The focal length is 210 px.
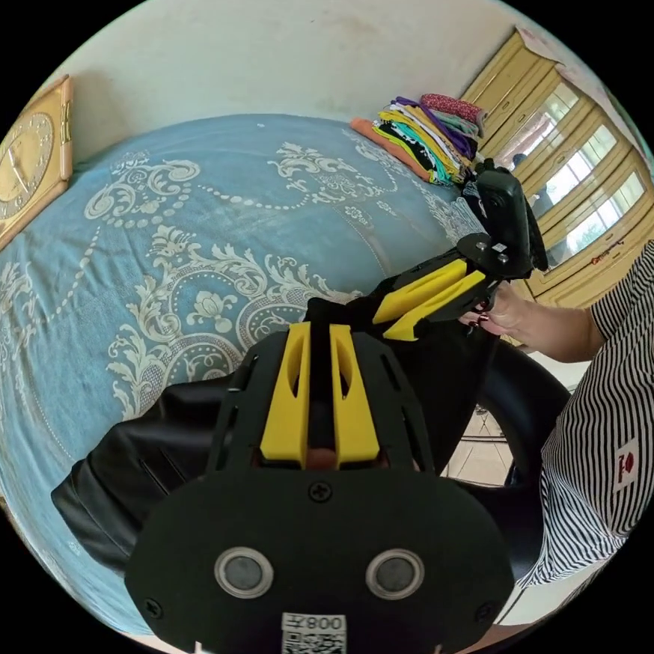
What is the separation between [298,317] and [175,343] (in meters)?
0.154

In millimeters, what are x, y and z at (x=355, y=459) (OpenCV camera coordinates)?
(9, 43, 60)

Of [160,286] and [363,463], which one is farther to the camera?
[160,286]

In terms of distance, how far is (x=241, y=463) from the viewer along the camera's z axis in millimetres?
55

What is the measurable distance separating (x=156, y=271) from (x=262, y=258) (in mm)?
150

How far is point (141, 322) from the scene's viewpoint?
19.3cm

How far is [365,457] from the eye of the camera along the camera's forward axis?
6.1 centimetres

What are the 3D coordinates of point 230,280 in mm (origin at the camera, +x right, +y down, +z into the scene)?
(-125, -62, 256)

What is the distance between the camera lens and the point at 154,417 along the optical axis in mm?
142

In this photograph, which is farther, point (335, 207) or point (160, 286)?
point (335, 207)

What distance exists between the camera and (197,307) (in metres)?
0.226

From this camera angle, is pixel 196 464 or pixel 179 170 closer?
pixel 196 464

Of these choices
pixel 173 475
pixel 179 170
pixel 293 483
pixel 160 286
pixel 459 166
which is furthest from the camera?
pixel 459 166

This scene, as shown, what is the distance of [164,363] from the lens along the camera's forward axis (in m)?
0.189

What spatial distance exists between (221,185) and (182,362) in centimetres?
32.7

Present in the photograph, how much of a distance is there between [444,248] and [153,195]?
0.659 metres

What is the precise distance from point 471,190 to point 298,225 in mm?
759

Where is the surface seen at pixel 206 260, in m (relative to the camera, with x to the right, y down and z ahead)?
(-0.163, -0.093, 0.253)

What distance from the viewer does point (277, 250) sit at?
11.77 inches

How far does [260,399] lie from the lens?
7.6 cm

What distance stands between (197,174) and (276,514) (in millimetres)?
500

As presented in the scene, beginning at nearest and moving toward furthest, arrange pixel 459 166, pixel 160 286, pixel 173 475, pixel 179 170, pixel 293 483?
pixel 293 483
pixel 173 475
pixel 160 286
pixel 179 170
pixel 459 166

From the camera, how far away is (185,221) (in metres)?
0.262
